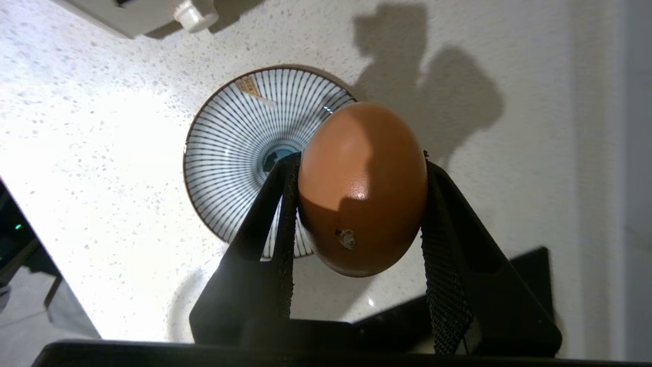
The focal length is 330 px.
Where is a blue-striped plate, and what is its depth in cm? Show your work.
Position in the image: (239, 148)
Edge pixels: (191, 202), (308, 70)
Size in pixels = √((308 - 191)² + (202 - 70)²) = 176 px
True size ≈ 15.6 cm
Depth = focal length · true size / size in pixels = 330 · 15.6 / 176 = 29.2 cm
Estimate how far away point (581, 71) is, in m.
0.334
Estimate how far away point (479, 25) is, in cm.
30.4
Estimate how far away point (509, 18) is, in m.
0.307
